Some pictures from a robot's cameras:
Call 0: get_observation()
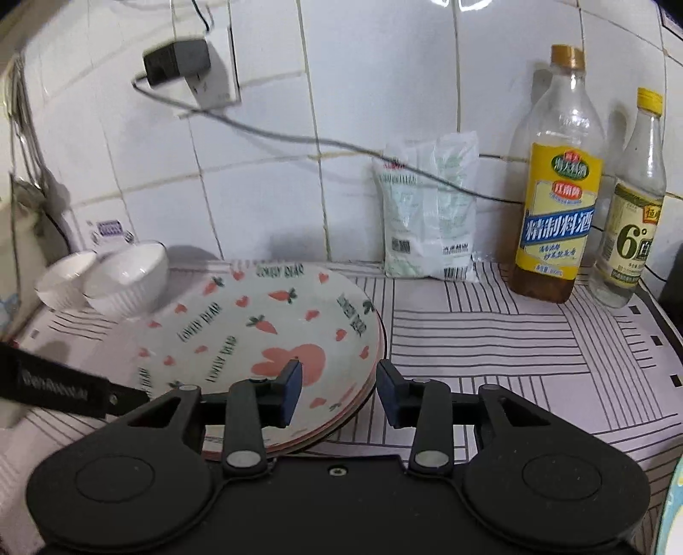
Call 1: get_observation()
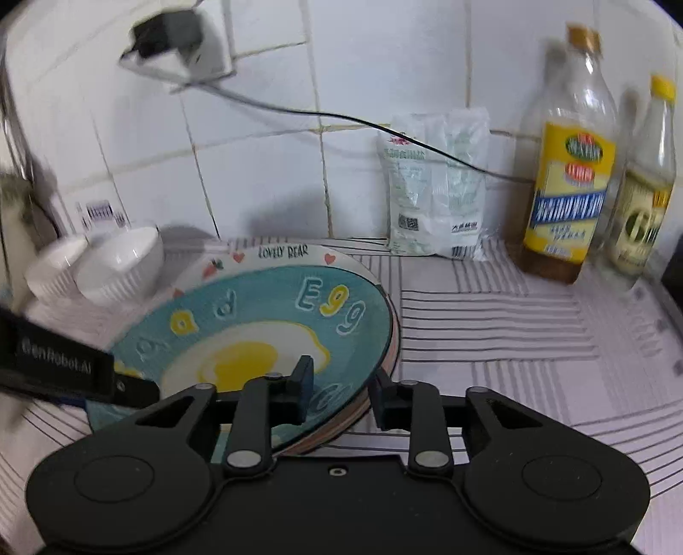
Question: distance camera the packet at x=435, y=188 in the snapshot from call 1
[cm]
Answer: 27.0 centimetres

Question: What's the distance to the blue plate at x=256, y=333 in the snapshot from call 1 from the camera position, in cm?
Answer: 22.6 centimetres

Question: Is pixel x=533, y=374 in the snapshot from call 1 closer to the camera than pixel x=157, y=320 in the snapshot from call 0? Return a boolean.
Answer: true

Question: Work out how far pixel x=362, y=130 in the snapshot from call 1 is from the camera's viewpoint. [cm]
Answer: 29.3 centimetres

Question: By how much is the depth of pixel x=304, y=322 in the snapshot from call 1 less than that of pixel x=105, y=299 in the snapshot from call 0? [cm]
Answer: 5.6 centimetres

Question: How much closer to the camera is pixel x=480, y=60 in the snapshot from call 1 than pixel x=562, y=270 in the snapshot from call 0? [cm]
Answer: 4.4 centimetres

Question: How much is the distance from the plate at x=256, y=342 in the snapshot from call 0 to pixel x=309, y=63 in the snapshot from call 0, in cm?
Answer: 27.9 centimetres

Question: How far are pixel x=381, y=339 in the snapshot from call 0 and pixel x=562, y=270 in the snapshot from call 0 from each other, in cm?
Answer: 21.2 centimetres

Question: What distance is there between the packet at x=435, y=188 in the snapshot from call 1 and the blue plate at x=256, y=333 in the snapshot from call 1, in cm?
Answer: 19.9 centimetres

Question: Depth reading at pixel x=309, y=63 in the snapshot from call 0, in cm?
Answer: 26.1 centimetres

